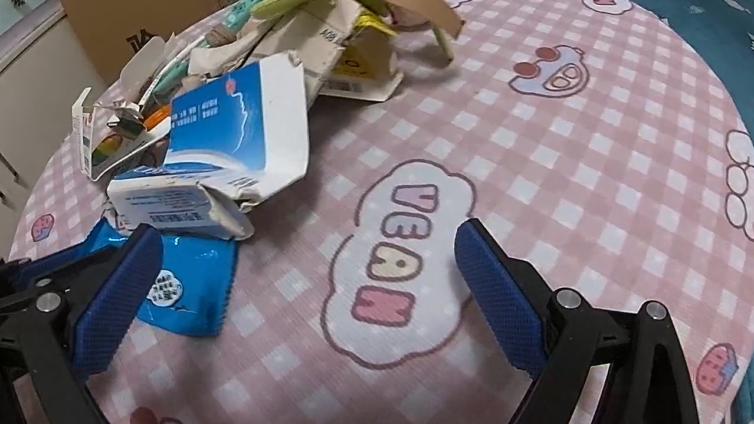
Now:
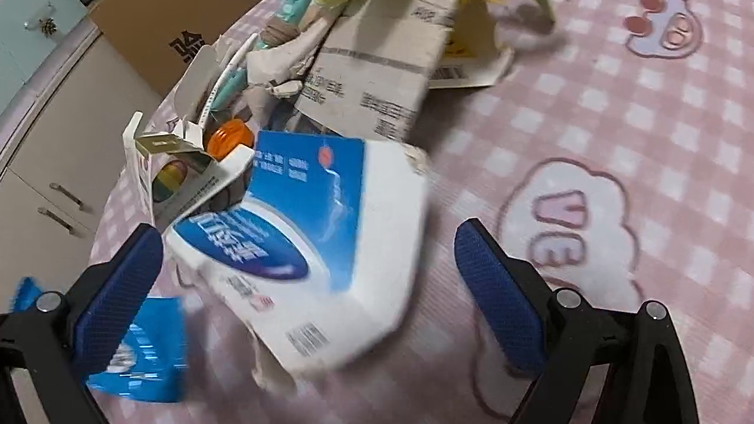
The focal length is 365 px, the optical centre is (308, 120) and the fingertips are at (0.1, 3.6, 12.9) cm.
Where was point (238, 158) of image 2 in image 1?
[164, 126]
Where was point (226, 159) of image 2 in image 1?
[155, 128]
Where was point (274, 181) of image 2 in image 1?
[190, 130]
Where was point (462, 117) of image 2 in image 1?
[352, 122]
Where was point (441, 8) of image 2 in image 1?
[340, 32]
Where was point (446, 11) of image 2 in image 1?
[344, 34]
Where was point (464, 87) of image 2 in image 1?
[356, 99]
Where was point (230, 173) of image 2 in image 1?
[156, 136]
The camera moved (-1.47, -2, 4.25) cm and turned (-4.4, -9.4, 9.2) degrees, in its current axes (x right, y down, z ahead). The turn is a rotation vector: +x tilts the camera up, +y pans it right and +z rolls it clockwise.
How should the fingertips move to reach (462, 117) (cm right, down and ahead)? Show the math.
Match in image 1: (352, 122)
Lens distortion: too large to triangulate
Depth ~ 15.9 cm
Right of the camera ~ 7.1 cm
Down from the camera ~ -0.2 cm
From the fingertips = (right, down, depth) - fingertips = (7.1, -0.2, 15.9) - (0.1, 3.6, 12.9) = (7.0, -3.8, 3.0) cm
Between the fingers? no
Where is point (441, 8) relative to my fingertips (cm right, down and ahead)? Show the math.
Match in image 1: (340, 32)
Lens distortion: too large to triangulate
Depth ~ 12.2 cm
Right of the camera ~ 4.8 cm
Down from the camera ~ -4.1 cm
From the fingertips = (right, down, depth) - fingertips = (4.8, -4.1, 12.2) - (0.1, 3.6, 12.9) = (4.7, -7.7, -0.7) cm
Between the fingers? no
